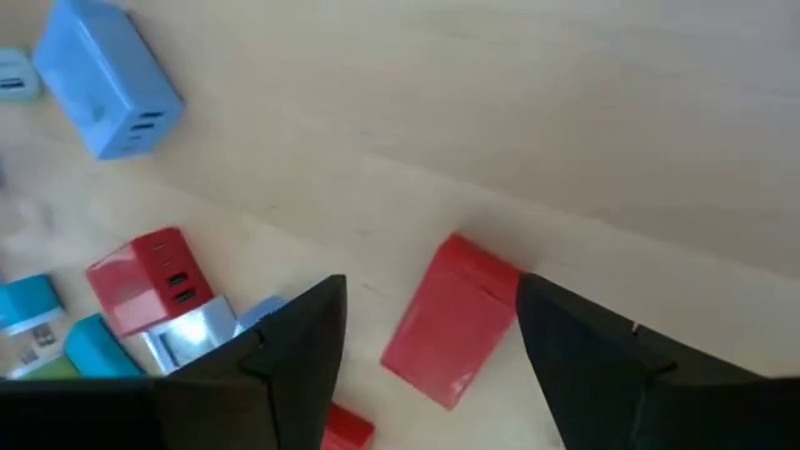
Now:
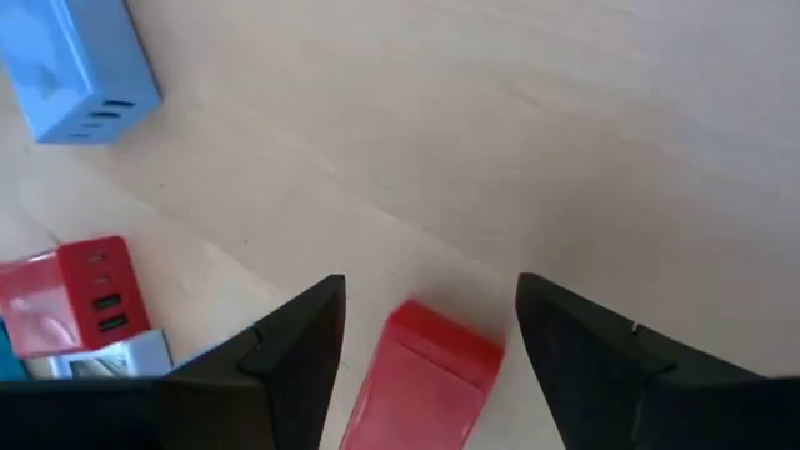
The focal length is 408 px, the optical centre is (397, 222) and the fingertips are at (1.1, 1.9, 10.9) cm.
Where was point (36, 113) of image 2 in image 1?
[92, 135]
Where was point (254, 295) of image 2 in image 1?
[297, 253]
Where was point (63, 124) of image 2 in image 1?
[113, 141]
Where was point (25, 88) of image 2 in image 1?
[80, 115]
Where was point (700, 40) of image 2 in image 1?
out of view
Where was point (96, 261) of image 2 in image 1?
[159, 249]
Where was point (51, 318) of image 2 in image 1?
[137, 300]
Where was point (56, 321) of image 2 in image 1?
[142, 302]
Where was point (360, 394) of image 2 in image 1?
[405, 315]
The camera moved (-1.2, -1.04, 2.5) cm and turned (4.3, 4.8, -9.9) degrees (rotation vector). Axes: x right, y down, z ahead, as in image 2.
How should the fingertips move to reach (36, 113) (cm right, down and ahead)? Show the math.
Match in image 1: (92, 135)
Lens distortion: small
With the camera's turn undone = (92, 135) rotated by (-4.3, -4.8, 9.9) degrees = (60, 105)
Parallax in x = 60 - 36 = 24 px
Pixels from centre = 60 - 397 = -337 px
Depth = (focal length * move right - pixels from centre * move ahead) / parallax = (408 * (-1.2) - (-337) * 2.5) / 24 = (-489.6 - (-842.5)) / 24 = 352.9 / 24 = 14.7 cm
Right of the camera: about -13.2 cm
Down from the camera: about -4.0 cm
Offset = (right, down, depth) - fingertips = (-13.2, -4.0, 14.7) - (1.1, 1.9, 10.9) = (-14.3, -5.9, 3.8) cm
Between the fingers? no
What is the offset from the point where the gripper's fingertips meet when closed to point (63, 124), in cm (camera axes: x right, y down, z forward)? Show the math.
Match in image 1: (113, 141)
Lens distortion: small
With the camera's turn undone = (113, 141) rotated by (-4.3, -4.8, 9.9) degrees = (82, 116)
Parallax in x = 82 - 63 = 19 px
Pixels from centre = 82 - 397 = -315 px
Depth = (focal length * move right - pixels from centre * move ahead) / parallax = (408 * (-1.2) - (-315) * 2.5) / 19 = (-489.6 - (-787.5)) / 19 = 297.9 / 19 = 15.7 cm
Right of the camera: about -13.0 cm
Down from the camera: about -3.8 cm
Offset = (right, down, depth) - fingertips = (-13.0, -3.8, 15.7) - (1.1, 1.9, 10.9) = (-14.1, -5.7, 4.8) cm
Between the fingers? no
